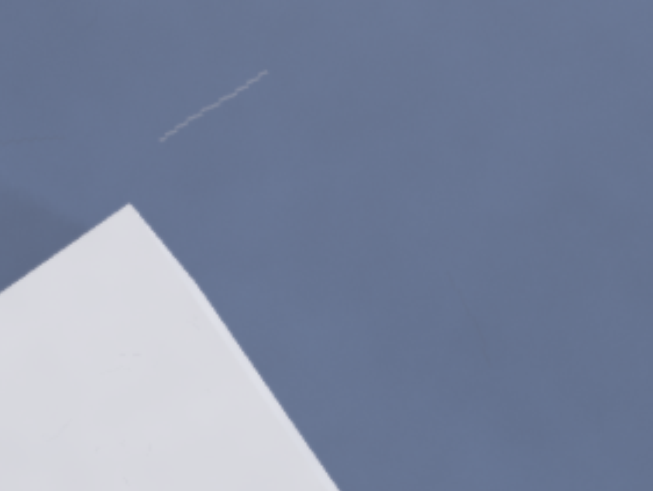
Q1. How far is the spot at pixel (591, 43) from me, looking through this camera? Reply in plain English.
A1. It's 28.7 cm away.

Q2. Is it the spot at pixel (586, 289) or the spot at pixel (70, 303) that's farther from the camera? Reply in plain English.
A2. That would be the spot at pixel (586, 289).

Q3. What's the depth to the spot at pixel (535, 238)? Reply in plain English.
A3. Estimated at 27.9 cm.

